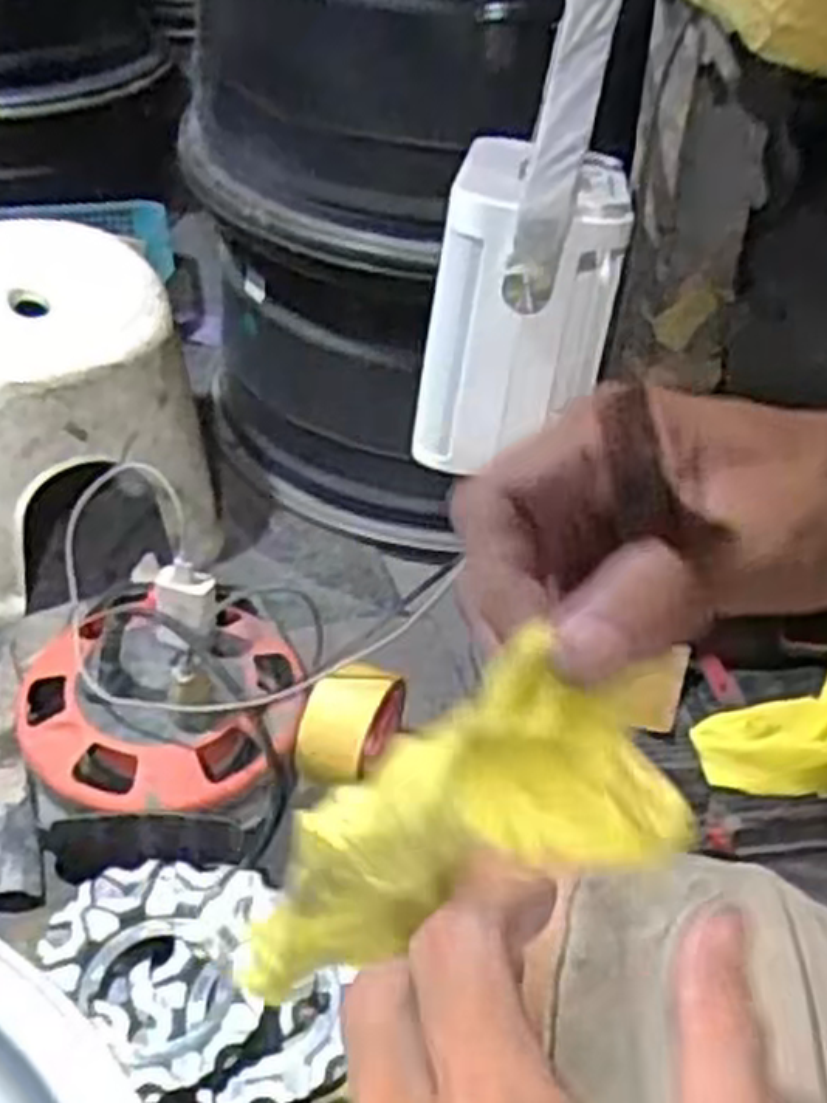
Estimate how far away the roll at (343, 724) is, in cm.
87.7
